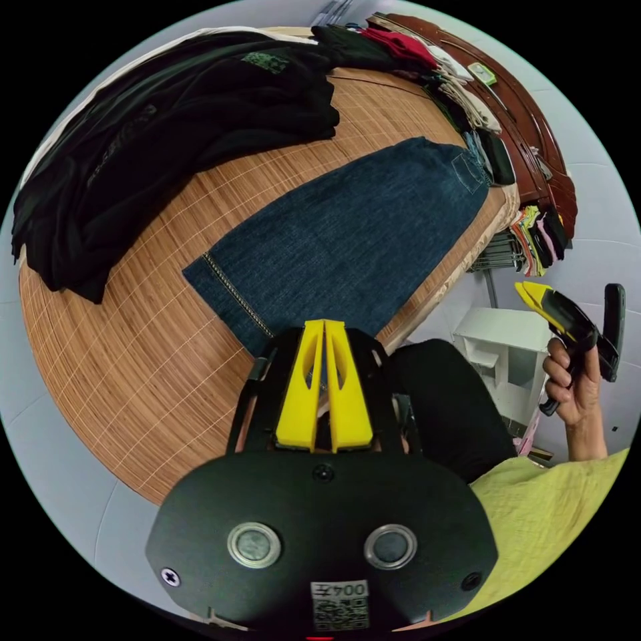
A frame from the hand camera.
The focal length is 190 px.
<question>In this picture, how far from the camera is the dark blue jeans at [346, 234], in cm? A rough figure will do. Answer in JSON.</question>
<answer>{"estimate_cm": 36}</answer>
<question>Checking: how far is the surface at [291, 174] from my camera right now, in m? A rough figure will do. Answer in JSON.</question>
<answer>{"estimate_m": 0.32}</answer>
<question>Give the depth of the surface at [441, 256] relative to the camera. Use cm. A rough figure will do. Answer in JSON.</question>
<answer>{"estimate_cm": 45}</answer>
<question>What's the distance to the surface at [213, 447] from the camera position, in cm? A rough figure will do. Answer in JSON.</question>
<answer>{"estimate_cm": 31}</answer>
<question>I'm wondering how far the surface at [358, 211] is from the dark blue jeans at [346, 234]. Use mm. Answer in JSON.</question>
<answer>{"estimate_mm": 69}</answer>
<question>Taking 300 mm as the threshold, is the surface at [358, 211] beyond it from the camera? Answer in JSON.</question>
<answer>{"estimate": true}</answer>
